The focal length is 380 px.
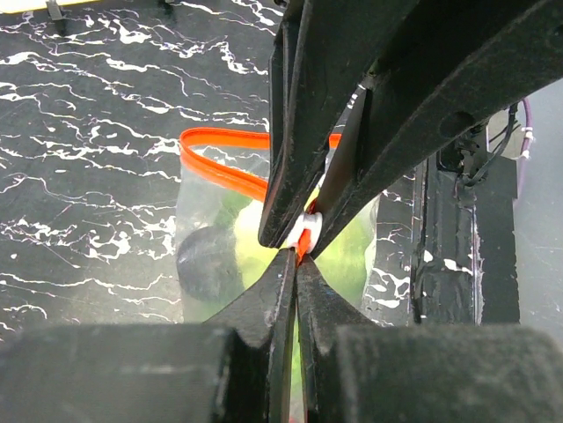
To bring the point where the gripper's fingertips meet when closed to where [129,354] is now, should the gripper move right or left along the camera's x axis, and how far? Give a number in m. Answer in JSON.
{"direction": "left", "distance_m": 0.019}

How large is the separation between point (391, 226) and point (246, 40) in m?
0.338

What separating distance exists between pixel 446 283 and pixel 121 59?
0.498 m

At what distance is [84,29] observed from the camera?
525 millimetres

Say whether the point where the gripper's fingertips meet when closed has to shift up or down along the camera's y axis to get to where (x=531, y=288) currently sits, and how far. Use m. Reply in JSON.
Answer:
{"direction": "down", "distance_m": 0.072}

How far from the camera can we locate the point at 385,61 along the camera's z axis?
0.404 feet

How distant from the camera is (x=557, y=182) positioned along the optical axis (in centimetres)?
50.9

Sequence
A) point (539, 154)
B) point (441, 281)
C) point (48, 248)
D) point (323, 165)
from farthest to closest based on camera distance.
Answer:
point (539, 154)
point (441, 281)
point (48, 248)
point (323, 165)

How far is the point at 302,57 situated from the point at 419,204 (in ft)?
1.365

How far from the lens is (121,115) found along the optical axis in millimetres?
474

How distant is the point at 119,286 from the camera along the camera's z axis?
38.8cm

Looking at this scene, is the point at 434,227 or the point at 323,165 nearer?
the point at 323,165

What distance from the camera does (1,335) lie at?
1.175ft

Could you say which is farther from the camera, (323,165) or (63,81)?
(63,81)

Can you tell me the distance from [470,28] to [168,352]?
8.9 cm

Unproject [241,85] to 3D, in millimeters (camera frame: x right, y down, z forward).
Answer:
(-53, -170, 516)

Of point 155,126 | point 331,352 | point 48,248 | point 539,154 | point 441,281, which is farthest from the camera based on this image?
point 539,154

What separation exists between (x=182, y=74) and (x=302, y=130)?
457 mm

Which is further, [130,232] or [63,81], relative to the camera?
[63,81]

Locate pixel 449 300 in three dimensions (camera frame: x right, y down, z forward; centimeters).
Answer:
(19.1, 10.0, 42.0)

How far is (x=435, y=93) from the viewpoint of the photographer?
90mm

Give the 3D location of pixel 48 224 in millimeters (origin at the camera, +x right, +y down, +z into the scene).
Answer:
(-243, 13, 407)

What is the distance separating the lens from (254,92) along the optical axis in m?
0.514

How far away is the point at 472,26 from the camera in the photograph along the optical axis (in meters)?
0.082

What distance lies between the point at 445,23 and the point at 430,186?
1.364 ft

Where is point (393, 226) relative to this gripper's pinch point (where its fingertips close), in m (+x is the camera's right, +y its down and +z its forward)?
(0.129, -0.002, 0.302)

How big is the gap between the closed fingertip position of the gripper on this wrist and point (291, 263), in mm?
18
